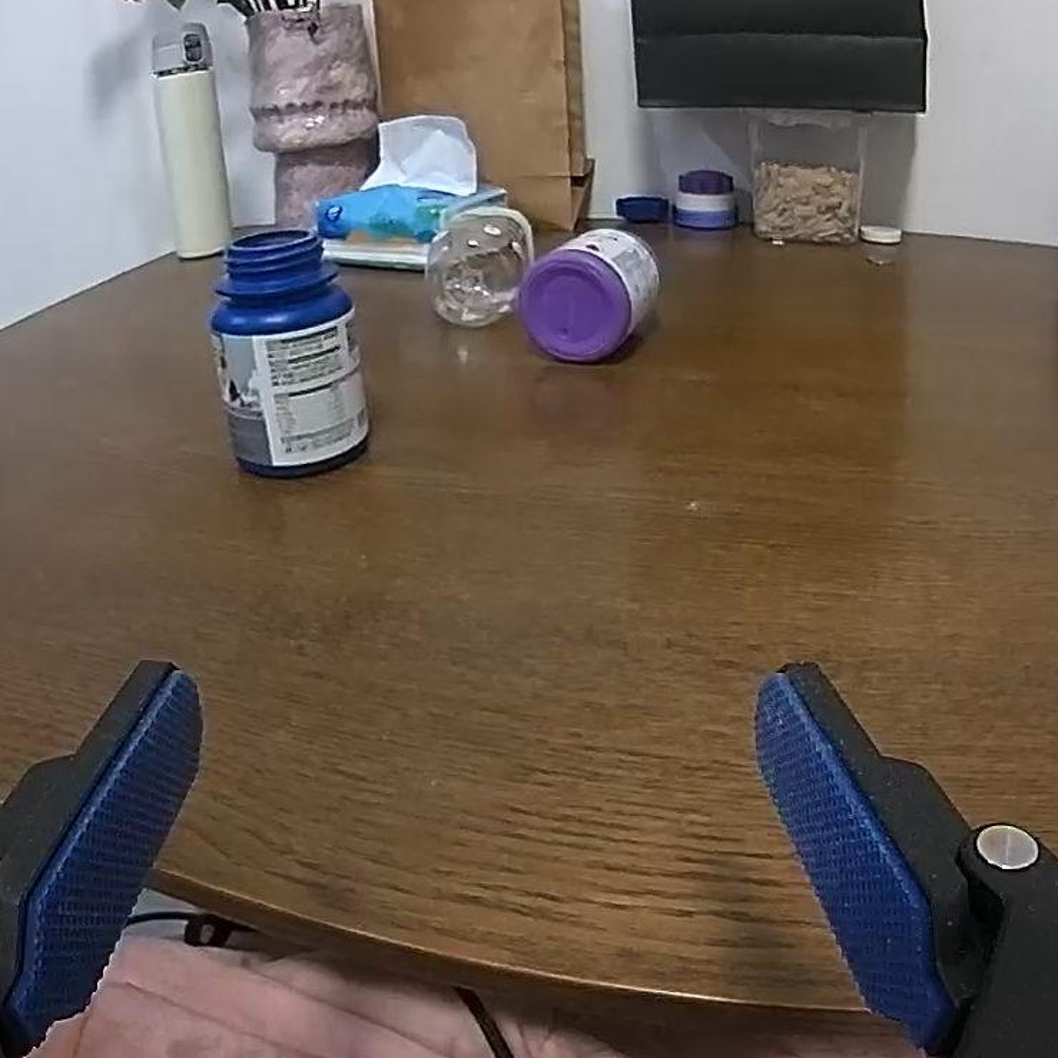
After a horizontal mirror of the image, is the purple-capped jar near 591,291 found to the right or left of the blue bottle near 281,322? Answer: left
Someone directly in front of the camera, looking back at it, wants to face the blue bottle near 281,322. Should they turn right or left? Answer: right
